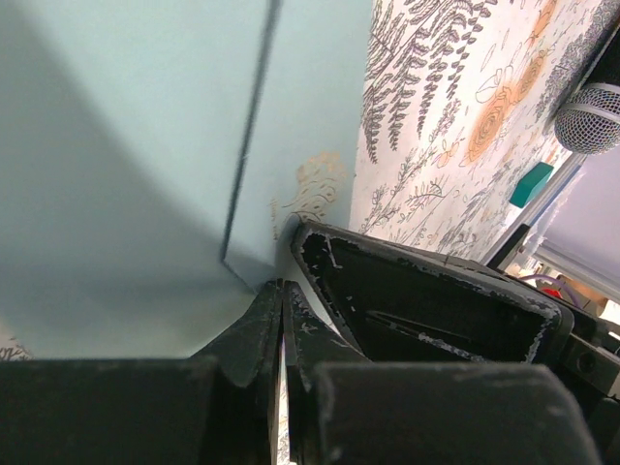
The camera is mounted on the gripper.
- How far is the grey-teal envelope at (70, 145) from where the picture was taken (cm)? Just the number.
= 7.3
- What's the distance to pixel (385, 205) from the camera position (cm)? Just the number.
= 19.1
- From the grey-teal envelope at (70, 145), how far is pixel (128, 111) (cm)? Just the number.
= 1.2
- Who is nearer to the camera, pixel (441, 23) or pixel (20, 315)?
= pixel (20, 315)
